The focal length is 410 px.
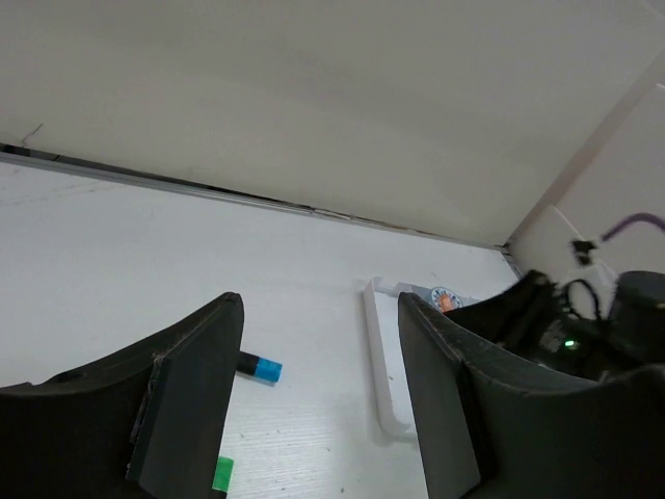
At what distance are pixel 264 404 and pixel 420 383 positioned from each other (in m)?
0.430

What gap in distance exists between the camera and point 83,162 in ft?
2.180

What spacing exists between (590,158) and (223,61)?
80.5 cm

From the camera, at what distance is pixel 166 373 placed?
8.3 cm

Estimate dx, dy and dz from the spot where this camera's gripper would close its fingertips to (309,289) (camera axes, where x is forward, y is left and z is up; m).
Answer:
(0.513, 0.037, -0.039)

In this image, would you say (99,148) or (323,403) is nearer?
(323,403)

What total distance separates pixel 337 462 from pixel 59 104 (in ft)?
2.079

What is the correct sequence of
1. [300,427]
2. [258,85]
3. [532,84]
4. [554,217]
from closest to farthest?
[300,427] → [258,85] → [532,84] → [554,217]

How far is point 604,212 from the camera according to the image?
0.871 m

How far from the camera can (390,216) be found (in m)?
0.913

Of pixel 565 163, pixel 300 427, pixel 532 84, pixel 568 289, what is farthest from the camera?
pixel 565 163

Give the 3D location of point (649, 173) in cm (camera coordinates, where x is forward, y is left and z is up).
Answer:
(79.5, -62.2, 16.3)

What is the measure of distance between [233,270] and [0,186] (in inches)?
13.45

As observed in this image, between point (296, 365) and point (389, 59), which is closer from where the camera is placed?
point (296, 365)

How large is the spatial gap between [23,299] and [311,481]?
0.392 meters

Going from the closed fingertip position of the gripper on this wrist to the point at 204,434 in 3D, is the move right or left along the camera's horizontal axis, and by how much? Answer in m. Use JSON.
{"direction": "left", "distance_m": 0.028}

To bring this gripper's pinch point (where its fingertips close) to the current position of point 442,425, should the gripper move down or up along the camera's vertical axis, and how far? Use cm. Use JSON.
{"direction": "down", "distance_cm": 2.0}

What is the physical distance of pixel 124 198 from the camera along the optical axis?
0.644 meters

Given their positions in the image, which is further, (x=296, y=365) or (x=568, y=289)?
(x=296, y=365)

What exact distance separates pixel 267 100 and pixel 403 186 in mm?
340

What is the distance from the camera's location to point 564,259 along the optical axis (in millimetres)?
945

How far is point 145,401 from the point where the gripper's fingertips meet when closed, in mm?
81

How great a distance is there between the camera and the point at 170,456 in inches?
3.32

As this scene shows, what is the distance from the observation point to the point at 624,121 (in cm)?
84.7

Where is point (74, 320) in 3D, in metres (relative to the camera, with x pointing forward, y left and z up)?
(0.474, 0.307, -0.077)

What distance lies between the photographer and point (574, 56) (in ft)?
2.404

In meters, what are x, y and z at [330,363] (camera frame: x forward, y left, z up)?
(0.578, 0.006, -0.153)
